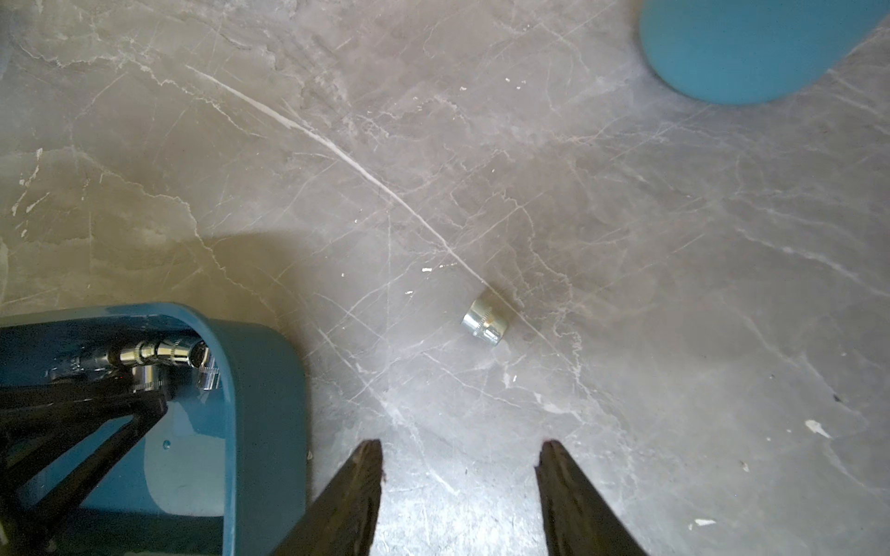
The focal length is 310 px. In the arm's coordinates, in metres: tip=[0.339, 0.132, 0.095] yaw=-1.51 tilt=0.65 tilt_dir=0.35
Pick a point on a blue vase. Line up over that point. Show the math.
Blue vase: at (752, 47)
Spot straight below the gripper: (483, 398)
Offset right in the picture ≈ 0.127 m
Offset up in the picture ≈ 0.156 m
Picture right, in the arm's axes = (cos(yaw), sin(yaw)) = (cos(-1.51), sin(-1.51)) = (0.061, -0.998)
Picture up, in the arm's axes = (-sin(yaw), cos(yaw)) = (0.998, 0.061)
Move = offset right × picture right + offset up × picture up = 0.127 × (0.061, -0.998) + 0.156 × (0.998, 0.061) = (0.163, -0.117) m
Target = tip + move = (0.339, 0.132) + (0.163, -0.117) = (0.502, 0.015) m
Distance to move = √(0.163² + (-0.117)²) = 0.201 m
Lined up already (within 0.02 m)? 0.201 ≥ 0.02, so no
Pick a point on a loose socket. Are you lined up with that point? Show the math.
Loose socket: at (485, 320)
Spot straight below the gripper: (483, 398)
Offset right in the picture ≈ 0.003 m
Offset up in the picture ≈ 0.041 m
Picture right, in the arm's axes = (cos(yaw), sin(yaw)) = (cos(-1.51), sin(-1.51)) = (0.061, -0.998)
Picture up, in the arm's axes = (-sin(yaw), cos(yaw)) = (0.998, 0.061)
Move = offset right × picture right + offset up × picture up = 0.003 × (0.061, -0.998) + 0.041 × (0.998, 0.061) = (0.041, 0.000) m
Target = tip + move = (0.339, 0.132) + (0.041, 0.000) = (0.380, 0.132) m
Distance to move = √(0.041² + 0.000²) = 0.041 m
Lined up (within 0.02 m)? 0.041 ≥ 0.02, so no
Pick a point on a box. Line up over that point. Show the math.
Box: at (260, 385)
Spot straight below the gripper: (483, 398)
Offset right in the picture ≈ -0.108 m
Offset up in the picture ≈ 0.010 m
Picture right, in the arm's axes = (cos(yaw), sin(yaw)) = (cos(-1.51), sin(-1.51)) = (0.061, -0.998)
Picture up, in the arm's axes = (-sin(yaw), cos(yaw)) = (0.998, 0.061)
Move = offset right × picture right + offset up × picture up = -0.108 × (0.061, -0.998) + 0.010 × (0.998, 0.061) = (0.003, 0.108) m
Target = tip + move = (0.339, 0.132) + (0.003, 0.108) = (0.342, 0.240) m
Distance to move = √(0.003² + 0.108²) = 0.108 m
Lined up already (within 0.02 m)? 0.108 ≥ 0.02, so no
